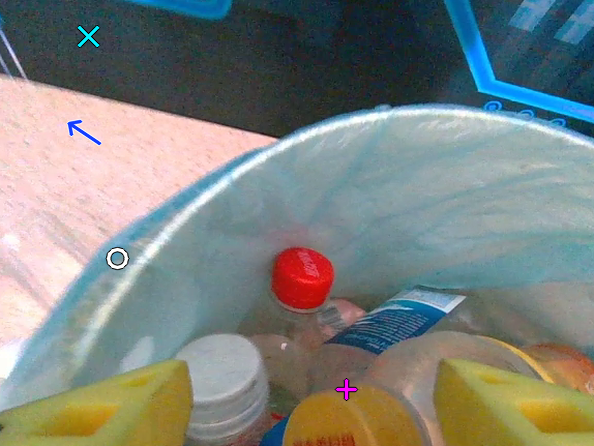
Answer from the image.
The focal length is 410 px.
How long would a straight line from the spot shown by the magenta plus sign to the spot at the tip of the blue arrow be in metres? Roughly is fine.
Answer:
About 0.49 m.
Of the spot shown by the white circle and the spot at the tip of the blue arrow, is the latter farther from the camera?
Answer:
Yep
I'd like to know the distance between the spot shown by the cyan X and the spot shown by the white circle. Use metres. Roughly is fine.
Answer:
Somewhere around 0.41 m.
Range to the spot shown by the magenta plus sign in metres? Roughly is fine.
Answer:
It's 0.09 m away.
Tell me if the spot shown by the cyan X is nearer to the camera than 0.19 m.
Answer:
Nope
